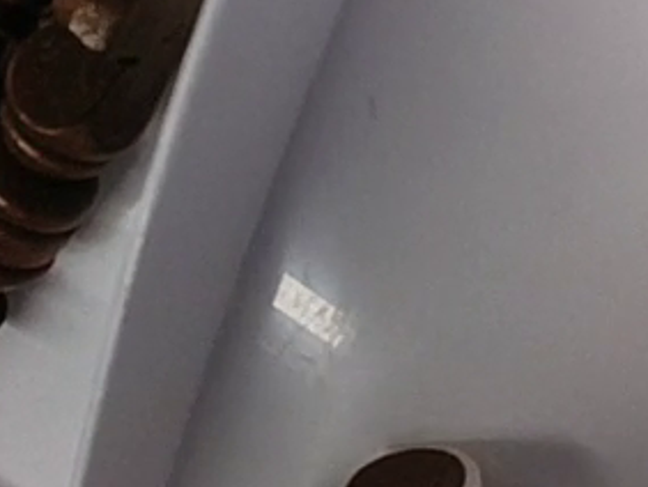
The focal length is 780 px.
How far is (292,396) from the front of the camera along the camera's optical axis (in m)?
0.096

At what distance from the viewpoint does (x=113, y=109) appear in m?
0.077

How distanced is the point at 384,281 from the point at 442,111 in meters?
0.020

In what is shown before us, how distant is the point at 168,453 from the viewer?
101mm

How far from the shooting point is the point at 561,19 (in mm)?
73

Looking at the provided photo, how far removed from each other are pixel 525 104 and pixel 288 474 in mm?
57

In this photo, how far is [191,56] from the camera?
53 mm

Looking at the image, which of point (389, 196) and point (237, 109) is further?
point (389, 196)

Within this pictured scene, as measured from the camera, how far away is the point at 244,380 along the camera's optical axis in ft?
0.321

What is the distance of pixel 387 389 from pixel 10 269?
47 mm

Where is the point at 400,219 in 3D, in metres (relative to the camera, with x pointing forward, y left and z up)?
(0.085, -0.008, 0.003)

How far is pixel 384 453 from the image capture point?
0.314 ft

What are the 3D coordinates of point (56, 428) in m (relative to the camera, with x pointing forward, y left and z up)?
(0.110, 0.040, -0.028)

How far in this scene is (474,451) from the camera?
9.2 centimetres

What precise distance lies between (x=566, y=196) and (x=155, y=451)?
57 millimetres

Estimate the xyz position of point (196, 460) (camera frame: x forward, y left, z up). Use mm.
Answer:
(105, 18, -30)

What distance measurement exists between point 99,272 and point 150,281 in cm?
3.6

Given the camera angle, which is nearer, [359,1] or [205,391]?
[359,1]

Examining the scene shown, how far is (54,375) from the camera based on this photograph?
0.106 m

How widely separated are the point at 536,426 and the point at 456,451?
10mm
